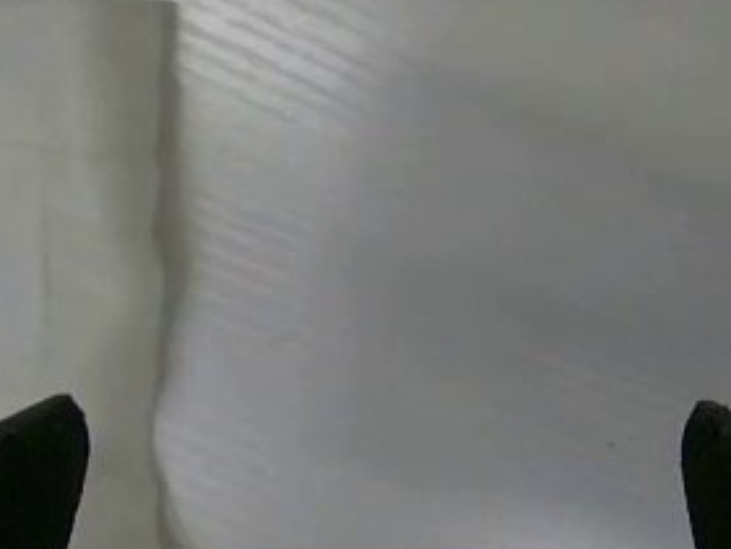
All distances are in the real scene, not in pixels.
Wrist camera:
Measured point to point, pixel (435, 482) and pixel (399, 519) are 14 millimetres apart.
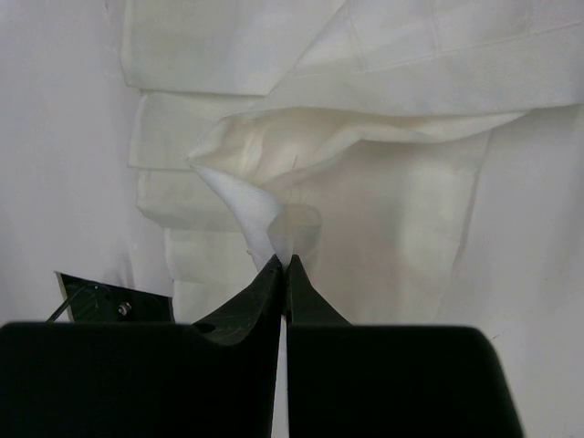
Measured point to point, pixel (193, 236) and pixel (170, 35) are 146 millimetres apart.
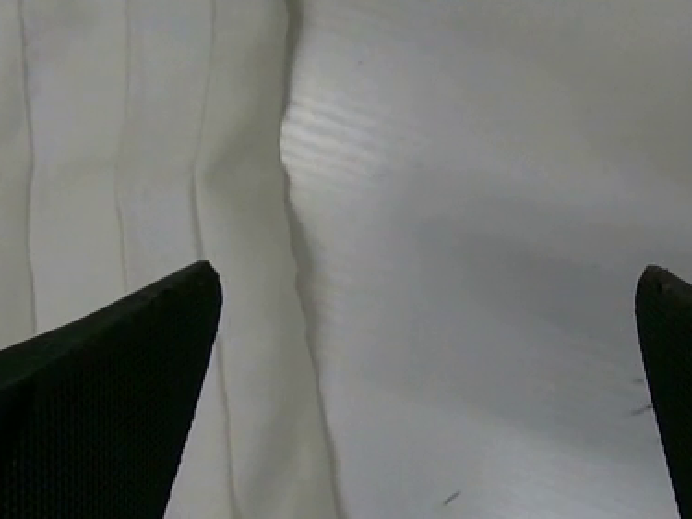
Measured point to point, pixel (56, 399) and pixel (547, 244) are 193 millimetres apart.
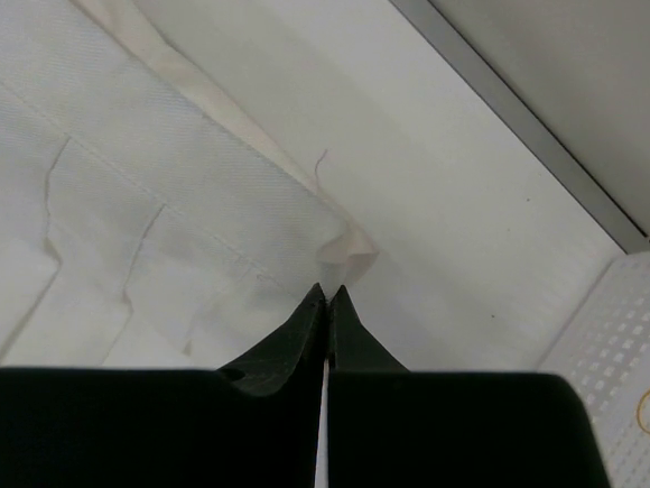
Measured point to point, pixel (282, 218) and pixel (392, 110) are 102 millimetres apart.
